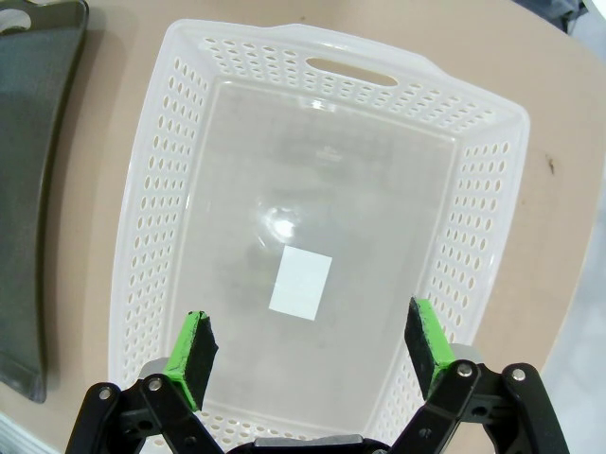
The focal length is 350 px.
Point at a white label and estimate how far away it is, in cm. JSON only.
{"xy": [301, 285], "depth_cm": 25.5}
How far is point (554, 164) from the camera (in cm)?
24.1
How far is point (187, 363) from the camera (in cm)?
9.8
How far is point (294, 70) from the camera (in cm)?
19.8
